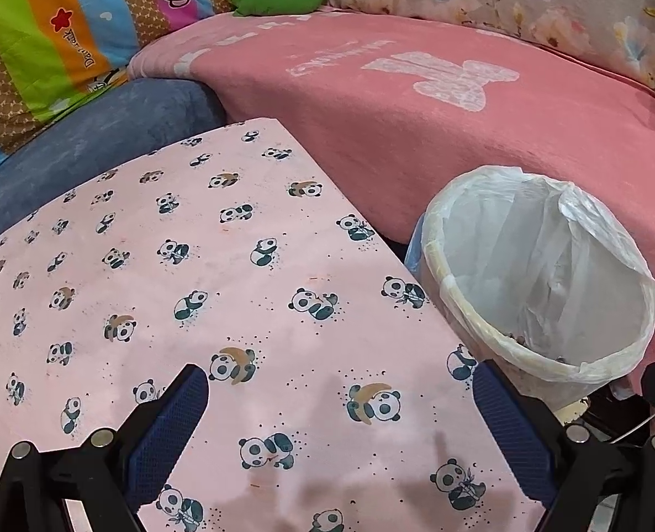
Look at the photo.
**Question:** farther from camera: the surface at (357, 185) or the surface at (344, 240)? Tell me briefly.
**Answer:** The surface at (357, 185) lies farther out.

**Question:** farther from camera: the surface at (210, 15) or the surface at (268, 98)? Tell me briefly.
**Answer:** The surface at (210, 15) lies farther out.

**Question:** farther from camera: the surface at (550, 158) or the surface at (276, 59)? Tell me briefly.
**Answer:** The surface at (276, 59) lies farther out.

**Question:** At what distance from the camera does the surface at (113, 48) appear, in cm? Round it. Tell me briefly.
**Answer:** The camera is 69 centimetres from the surface at (113, 48).

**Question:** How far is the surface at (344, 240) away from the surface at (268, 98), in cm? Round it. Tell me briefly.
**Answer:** Roughly 39 centimetres in a straight line.

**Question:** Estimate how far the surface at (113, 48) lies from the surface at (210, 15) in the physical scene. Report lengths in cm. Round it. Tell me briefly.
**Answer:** The distance is about 37 centimetres.

